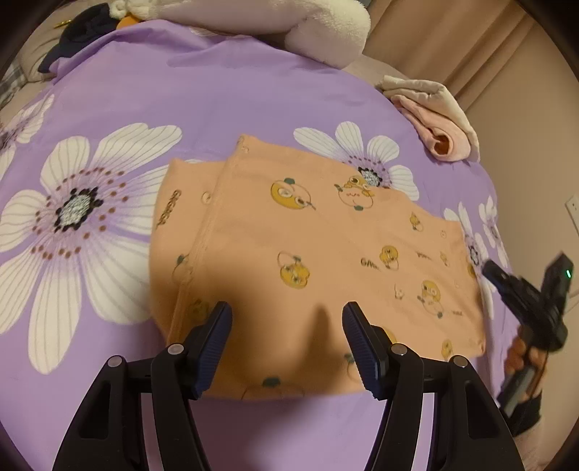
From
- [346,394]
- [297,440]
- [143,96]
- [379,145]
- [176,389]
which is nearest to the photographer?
[176,389]

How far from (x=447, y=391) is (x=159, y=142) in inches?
10.94

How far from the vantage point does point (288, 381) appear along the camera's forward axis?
4.60 inches

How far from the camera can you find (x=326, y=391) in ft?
0.403

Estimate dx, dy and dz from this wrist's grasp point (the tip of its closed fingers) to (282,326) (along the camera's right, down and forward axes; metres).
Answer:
(-0.004, 0.013, 0.001)

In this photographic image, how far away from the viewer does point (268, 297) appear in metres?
0.137

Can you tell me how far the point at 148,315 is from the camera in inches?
4.61

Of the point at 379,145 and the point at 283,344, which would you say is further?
the point at 379,145

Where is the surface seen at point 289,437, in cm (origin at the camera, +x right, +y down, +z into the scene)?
(0.1, 12.4, 10.9)

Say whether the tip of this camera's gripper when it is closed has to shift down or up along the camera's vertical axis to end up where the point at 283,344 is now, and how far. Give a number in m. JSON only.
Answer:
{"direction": "down", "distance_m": 0.023}

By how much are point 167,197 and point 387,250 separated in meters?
0.201

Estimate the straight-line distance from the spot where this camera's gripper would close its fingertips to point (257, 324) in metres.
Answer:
0.021

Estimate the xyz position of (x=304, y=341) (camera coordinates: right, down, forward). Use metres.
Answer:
(0.010, 0.058, 0.132)

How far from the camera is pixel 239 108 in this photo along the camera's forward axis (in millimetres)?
248

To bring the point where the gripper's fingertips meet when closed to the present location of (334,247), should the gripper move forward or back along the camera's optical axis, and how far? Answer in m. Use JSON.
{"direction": "forward", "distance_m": 0.050}

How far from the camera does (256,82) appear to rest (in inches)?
10.67

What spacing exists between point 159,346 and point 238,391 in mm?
55

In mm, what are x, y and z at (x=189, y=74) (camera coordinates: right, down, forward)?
(-148, -261, 234)

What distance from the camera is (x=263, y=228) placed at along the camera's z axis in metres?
0.162

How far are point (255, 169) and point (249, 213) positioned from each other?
0.052 metres

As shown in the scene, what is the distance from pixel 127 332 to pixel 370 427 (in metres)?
0.190

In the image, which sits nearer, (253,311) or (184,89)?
(253,311)

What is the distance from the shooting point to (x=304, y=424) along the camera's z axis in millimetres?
117

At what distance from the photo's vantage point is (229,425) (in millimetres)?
102

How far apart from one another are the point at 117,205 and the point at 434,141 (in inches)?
20.41

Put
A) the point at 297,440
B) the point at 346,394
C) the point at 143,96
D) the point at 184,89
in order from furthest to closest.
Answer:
the point at 184,89 → the point at 143,96 → the point at 346,394 → the point at 297,440

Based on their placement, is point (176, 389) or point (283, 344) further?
point (283, 344)
